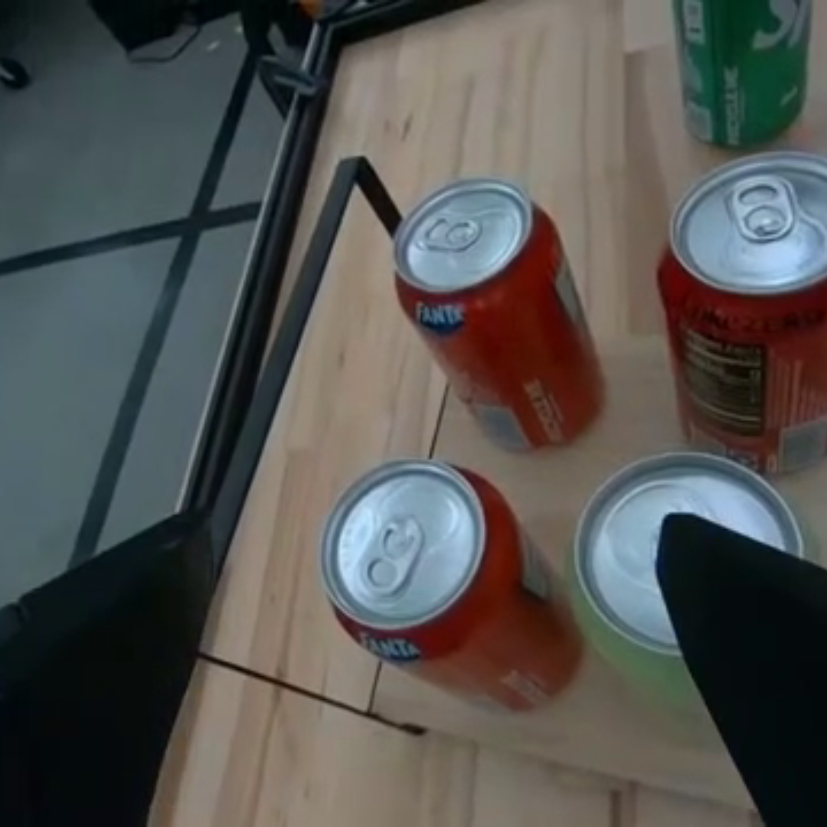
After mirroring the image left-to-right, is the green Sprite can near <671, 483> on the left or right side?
Left.
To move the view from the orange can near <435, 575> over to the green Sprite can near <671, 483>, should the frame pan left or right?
Right.
